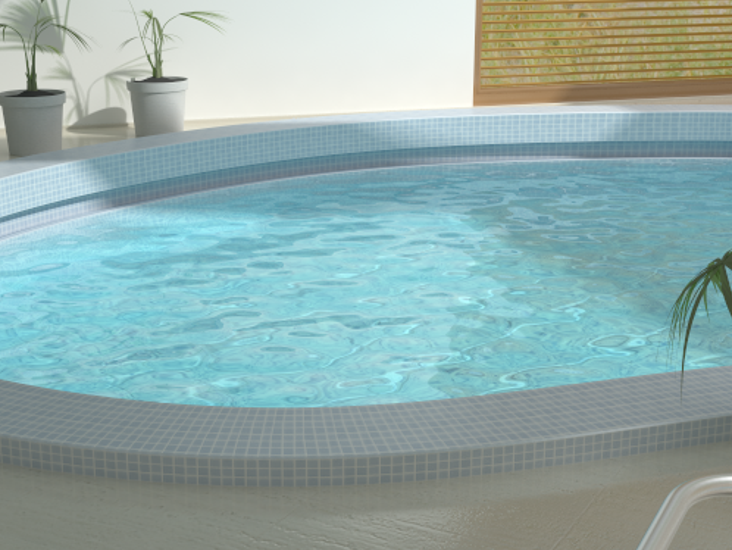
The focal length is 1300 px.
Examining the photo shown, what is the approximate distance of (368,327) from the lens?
544 centimetres

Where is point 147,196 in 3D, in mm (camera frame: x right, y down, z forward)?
(-1335, -480, 7929)

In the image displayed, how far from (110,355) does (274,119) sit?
458 cm

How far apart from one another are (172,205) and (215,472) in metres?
4.68

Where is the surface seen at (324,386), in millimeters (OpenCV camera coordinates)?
(-153, 405, 4738)

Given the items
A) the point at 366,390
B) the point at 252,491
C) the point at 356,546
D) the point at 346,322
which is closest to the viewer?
the point at 356,546

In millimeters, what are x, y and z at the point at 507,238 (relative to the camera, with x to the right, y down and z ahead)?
(751, -190, 6969)

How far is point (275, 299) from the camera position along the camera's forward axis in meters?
5.83

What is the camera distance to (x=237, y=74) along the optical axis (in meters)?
9.25

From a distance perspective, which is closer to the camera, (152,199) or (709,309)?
(709,309)

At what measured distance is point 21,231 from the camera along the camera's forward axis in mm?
7058

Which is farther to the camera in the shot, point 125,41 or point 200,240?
point 125,41

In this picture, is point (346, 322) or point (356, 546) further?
point (346, 322)

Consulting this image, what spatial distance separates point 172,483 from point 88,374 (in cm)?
167

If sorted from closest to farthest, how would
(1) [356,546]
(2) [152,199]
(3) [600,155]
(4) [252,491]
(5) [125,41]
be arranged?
(1) [356,546], (4) [252,491], (2) [152,199], (5) [125,41], (3) [600,155]

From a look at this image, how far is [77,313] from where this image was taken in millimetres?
5593

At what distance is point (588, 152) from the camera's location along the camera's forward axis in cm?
936

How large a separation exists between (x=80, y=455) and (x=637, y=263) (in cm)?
381

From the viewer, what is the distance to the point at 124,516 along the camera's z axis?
309 centimetres

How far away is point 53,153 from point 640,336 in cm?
378

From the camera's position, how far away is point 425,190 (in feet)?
27.0

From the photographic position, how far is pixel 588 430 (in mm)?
3441

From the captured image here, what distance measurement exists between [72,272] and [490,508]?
11.8 feet
